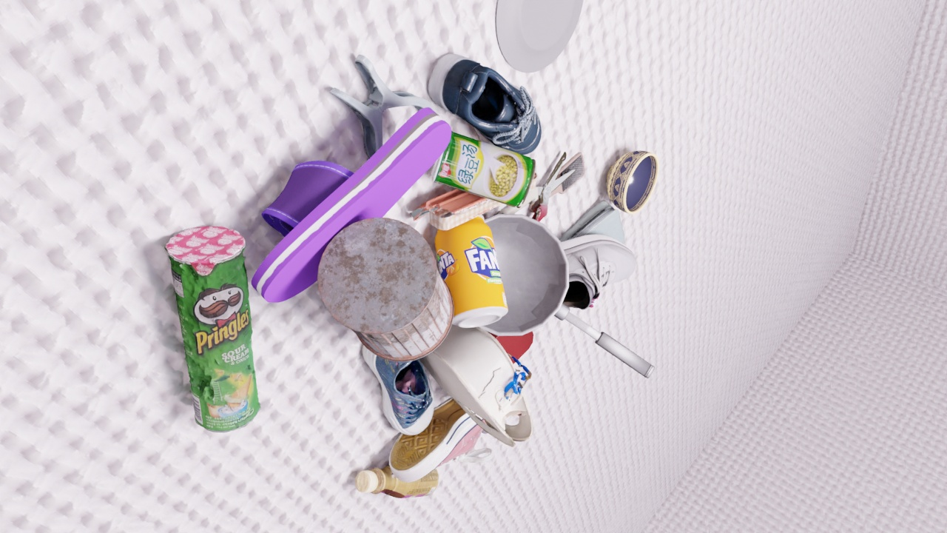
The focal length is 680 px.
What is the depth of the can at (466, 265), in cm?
91.1
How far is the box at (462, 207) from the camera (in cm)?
91.0
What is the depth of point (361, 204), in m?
0.69
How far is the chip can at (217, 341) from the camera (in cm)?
70.4
